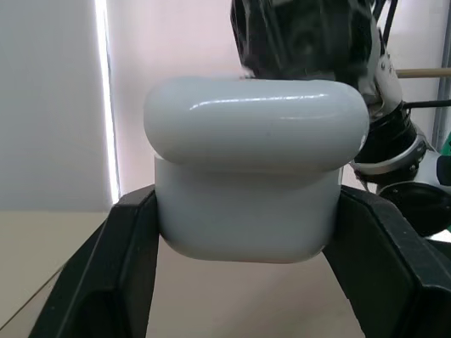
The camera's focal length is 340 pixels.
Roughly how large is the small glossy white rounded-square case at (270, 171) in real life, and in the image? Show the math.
True size ≈ 4.8 cm
Edge pixels: (155, 168), (341, 173)
Size in the image = √((341 − 155)² + (173 − 168)²) = 186 px
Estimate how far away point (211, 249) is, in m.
0.090
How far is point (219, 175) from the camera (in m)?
0.083
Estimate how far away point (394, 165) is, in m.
0.305
